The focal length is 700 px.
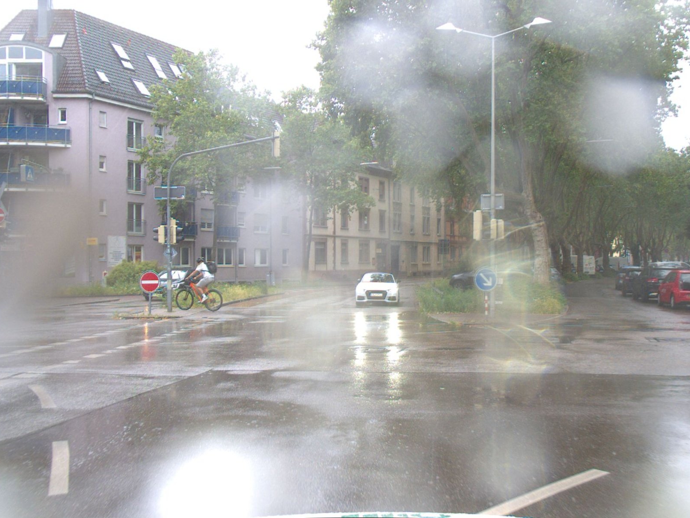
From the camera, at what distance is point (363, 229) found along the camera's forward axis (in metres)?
74.0

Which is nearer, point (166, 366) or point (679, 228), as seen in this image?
point (166, 366)

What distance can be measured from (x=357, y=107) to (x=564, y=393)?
1499 centimetres

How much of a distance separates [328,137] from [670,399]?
5342 cm

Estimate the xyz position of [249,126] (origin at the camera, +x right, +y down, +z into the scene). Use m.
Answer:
(-6.52, -8.60, 47.53)

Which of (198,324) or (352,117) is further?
(352,117)

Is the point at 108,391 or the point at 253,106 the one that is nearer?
the point at 108,391

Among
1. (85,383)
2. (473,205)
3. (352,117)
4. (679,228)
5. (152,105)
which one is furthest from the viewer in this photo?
(152,105)

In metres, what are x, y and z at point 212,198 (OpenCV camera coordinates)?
(-10.31, -4.48, 54.64)

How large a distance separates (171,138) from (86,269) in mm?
11504

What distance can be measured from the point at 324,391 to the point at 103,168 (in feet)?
137

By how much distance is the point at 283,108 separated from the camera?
58.2 m

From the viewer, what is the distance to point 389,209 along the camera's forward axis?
78.9m

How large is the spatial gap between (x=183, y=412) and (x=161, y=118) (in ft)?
94.2

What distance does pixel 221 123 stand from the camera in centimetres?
4500

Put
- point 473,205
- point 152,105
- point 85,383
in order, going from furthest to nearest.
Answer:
point 152,105 → point 85,383 → point 473,205

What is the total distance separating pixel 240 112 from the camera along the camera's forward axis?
47012 millimetres

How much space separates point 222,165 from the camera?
4439 cm

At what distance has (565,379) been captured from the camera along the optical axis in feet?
61.3

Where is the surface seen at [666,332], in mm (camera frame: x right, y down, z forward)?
(7560, 1653, 16252)

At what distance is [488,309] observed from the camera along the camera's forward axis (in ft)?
63.7

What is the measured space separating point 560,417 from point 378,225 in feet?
192

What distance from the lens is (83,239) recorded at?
4497cm
